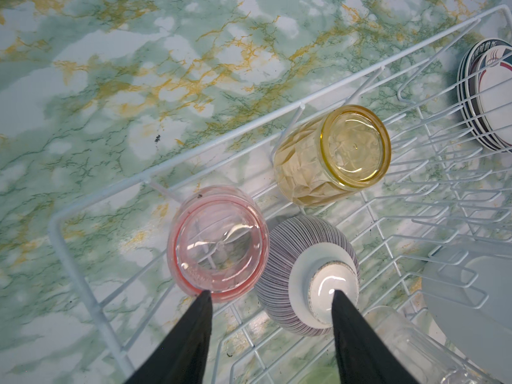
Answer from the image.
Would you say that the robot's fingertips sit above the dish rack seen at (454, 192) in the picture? No.
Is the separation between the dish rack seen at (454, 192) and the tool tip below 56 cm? Yes
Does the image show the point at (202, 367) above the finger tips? No.
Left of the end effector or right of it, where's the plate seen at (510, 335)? To line up with the plate seen at (510, 335), the gripper must shift right.
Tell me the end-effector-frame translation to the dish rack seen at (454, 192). The TCP reaches the dish rack seen at (454, 192) after a tool-frame translation of 29.9 cm to the right, 8.9 cm down and 23.5 cm forward.
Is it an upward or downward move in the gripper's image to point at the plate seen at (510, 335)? From the wrist cam's viewpoint, getting the tool on the plate seen at (510, 335) means going down.
